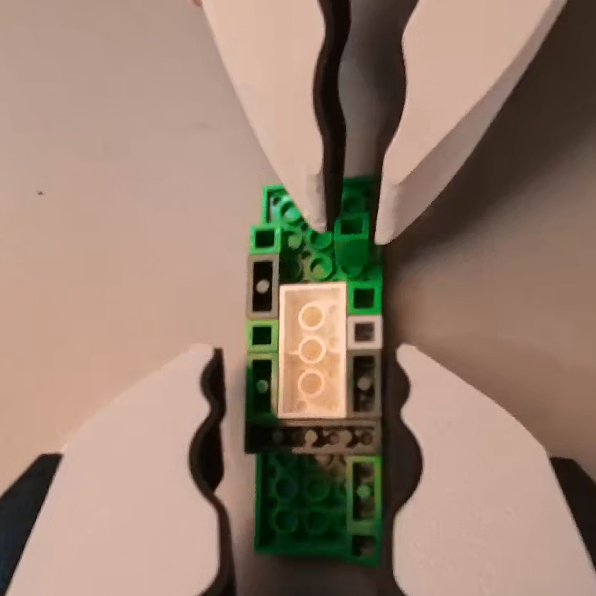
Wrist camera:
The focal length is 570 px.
How distant is the white brick at column 314, row 350 from the small green lego assembly at column 316, row 507? Measure in inches.
Answer:
1.5 inches
Tell me how far it is between pixel column 407, row 481 and pixel column 425, row 450. Measure in inches.
Answer:
0.3 inches
Give me the range from the camera to the white brick at column 314, row 350. Measure in inches.
Answer:
5.3 inches
camera to the small green lego assembly at column 316, row 507 distance pls
Measure in inches.
Answer:
5.1 inches
Let me check the distance from pixel column 563, row 362 to pixel column 467, row 517. Measure in inches.
Answer:
2.9 inches
pixel column 563, row 362 or pixel column 425, row 450 nearer to camera
Answer:
Pixel column 425, row 450
Say the depth of pixel column 507, row 25. Measure in inches.
Answer:
4.2 inches
